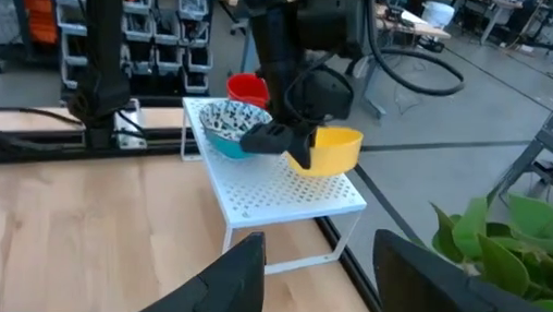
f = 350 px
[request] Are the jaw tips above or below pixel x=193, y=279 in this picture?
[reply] above
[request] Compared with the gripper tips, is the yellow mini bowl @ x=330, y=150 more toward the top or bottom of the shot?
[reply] top
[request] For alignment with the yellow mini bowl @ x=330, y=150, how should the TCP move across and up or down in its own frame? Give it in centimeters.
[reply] right by 5.4 cm; down by 7.0 cm
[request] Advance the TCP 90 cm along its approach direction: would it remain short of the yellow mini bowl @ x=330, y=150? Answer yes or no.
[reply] no
